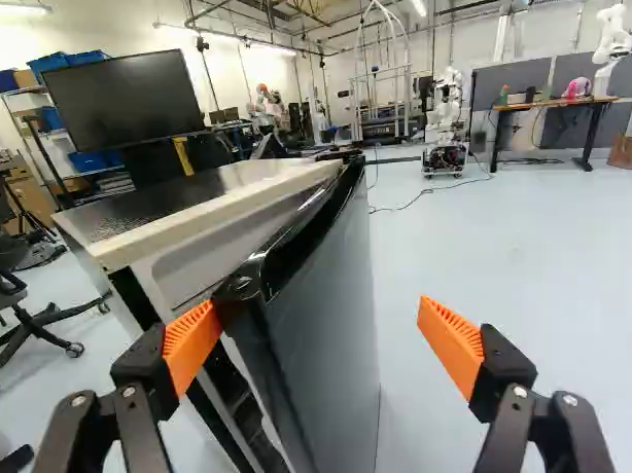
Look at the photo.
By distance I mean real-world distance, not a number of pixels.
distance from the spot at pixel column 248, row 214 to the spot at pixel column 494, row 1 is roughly 935 cm
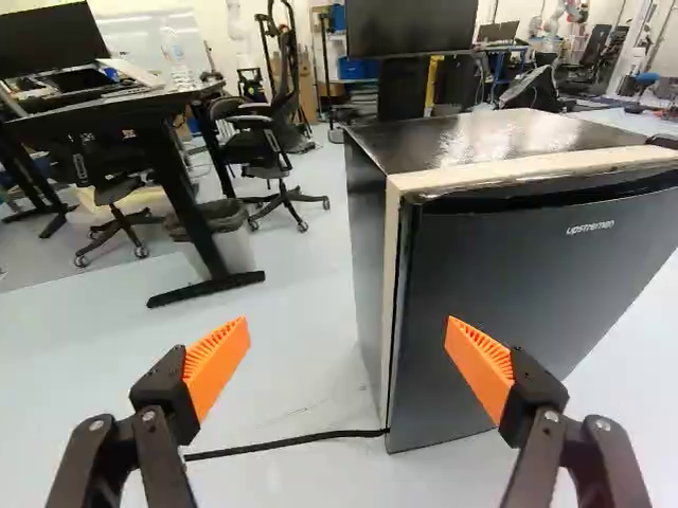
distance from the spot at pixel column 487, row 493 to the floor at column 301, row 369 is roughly 66 cm
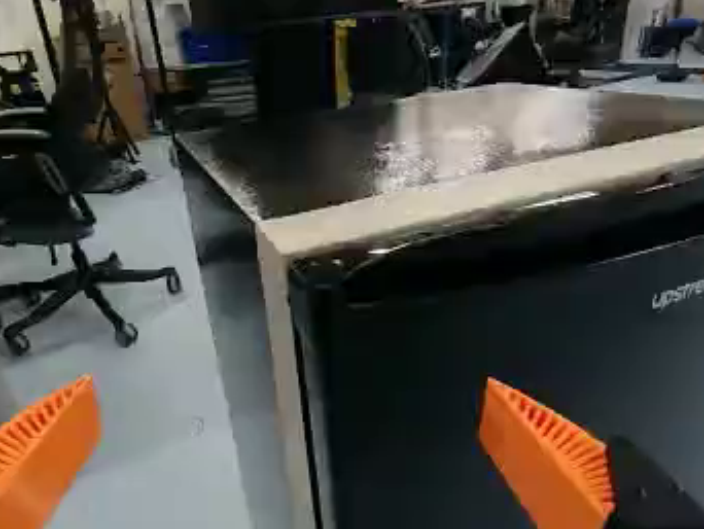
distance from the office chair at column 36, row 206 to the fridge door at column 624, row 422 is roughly 148 cm
